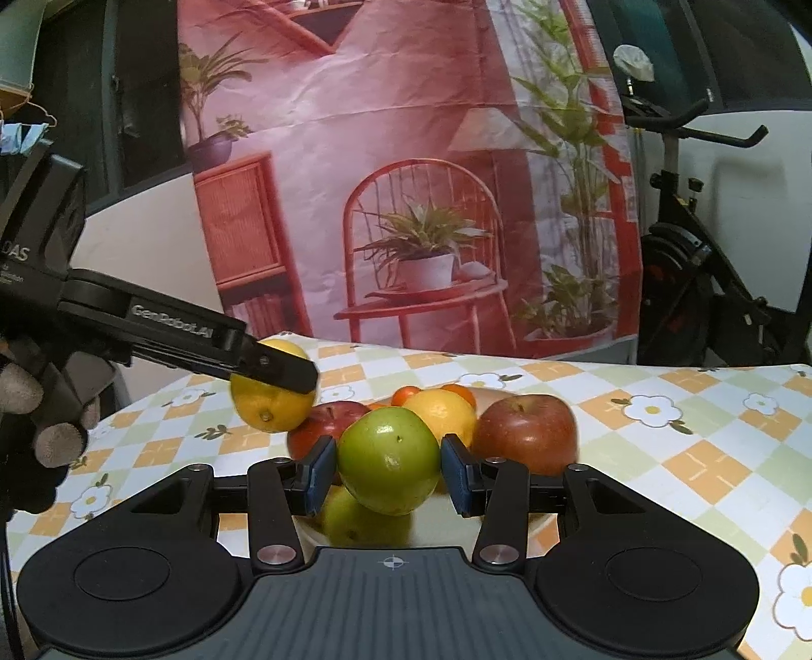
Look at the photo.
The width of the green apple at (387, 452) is 1.5 inches.
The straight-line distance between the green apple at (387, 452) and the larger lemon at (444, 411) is 4.4 inches.
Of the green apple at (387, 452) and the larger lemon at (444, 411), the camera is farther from the larger lemon.
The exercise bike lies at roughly 33.9 inches from the camera.
